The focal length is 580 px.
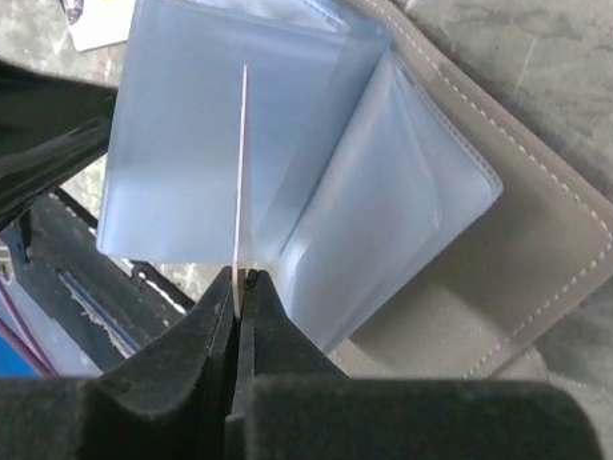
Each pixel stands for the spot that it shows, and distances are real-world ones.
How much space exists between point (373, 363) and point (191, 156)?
0.096 metres

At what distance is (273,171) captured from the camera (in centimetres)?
16.2

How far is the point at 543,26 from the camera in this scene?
0.130m

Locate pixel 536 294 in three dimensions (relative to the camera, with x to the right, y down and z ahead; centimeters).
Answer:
(5.9, 1.6, 15.4)

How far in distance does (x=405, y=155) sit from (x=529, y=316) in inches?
2.29

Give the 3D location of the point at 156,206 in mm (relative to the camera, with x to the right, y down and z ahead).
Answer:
(-47, -8, 176)

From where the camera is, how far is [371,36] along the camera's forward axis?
14.9 cm

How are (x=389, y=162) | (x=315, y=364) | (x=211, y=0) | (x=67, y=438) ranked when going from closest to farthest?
(x=67, y=438)
(x=315, y=364)
(x=389, y=162)
(x=211, y=0)

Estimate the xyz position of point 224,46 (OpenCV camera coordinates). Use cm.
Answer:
(-2.1, -4.7, 14.6)

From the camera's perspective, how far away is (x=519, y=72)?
0.137 meters

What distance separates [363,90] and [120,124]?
0.067 meters

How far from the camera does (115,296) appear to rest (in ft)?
1.143

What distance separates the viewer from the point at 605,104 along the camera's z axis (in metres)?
0.127

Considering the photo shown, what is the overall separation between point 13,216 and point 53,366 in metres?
0.381

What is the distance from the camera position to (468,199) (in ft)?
0.420

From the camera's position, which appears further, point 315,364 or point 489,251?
point 489,251

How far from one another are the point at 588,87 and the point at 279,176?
0.079 meters

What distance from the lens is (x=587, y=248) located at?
0.141 meters

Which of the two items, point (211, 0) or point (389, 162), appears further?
point (211, 0)

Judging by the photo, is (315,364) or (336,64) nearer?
(315,364)

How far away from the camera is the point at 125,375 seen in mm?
79

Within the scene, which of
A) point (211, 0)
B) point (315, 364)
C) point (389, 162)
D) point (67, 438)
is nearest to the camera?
point (67, 438)

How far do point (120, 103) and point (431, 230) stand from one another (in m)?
0.089
